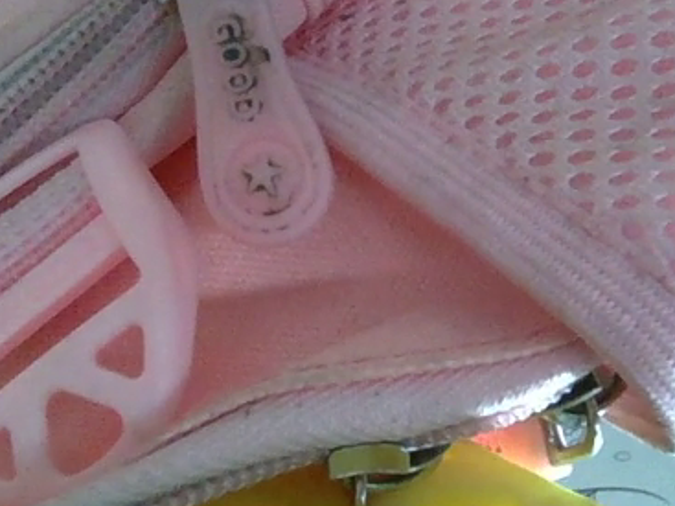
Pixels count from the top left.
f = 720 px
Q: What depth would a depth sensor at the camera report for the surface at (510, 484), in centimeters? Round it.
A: 7 centimetres
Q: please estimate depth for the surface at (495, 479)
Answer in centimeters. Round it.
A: 8 centimetres
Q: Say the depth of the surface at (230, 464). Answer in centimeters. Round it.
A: 7 centimetres
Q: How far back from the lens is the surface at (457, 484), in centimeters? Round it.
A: 8 centimetres
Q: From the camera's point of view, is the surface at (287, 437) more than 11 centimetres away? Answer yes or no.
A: no
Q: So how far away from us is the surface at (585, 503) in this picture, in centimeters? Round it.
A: 7 centimetres
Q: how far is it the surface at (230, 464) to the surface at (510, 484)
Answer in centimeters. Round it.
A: 3 centimetres
